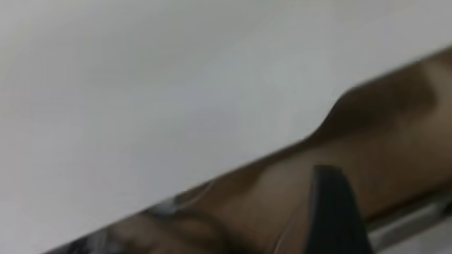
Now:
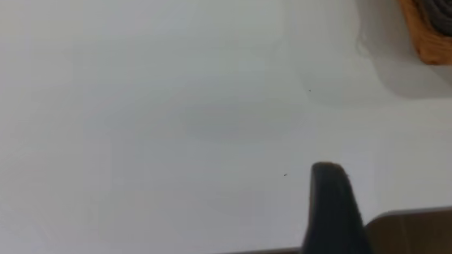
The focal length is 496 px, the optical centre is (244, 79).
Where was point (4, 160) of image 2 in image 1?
out of view
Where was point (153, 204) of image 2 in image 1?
[121, 153]
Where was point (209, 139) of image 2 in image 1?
[155, 70]
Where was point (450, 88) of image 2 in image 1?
out of view
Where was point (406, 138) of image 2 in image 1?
[353, 3]
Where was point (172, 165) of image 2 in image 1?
[126, 109]
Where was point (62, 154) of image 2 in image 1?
[7, 134]
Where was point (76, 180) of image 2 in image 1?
[33, 155]
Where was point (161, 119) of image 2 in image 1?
[97, 65]
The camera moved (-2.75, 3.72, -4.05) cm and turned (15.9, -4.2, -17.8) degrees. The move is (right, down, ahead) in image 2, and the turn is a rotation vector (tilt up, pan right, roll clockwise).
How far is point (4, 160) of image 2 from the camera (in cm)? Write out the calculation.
Same point in image 1: out of view, so can't triangulate
Depth ≈ 47.9 cm
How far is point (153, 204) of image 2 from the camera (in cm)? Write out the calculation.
Same point in image 1: (121, 153)
Lens distortion: small
Corrected for the turn = (121, 153) rotated by (-15.9, 4.2, 17.8) degrees = (112, 259)
Parallax in y = 259 - 204 = 55 px
Pixels from centre = 259 - 79 = 180 px
Depth = (focal length × move down - pixels from centre × move ahead) / parallax = (496 × 3.72 - 180 × (-4.05)) / 55 = (1845.12 - (-729)) / 55 = 2574.12 / 55 = 46.8 cm
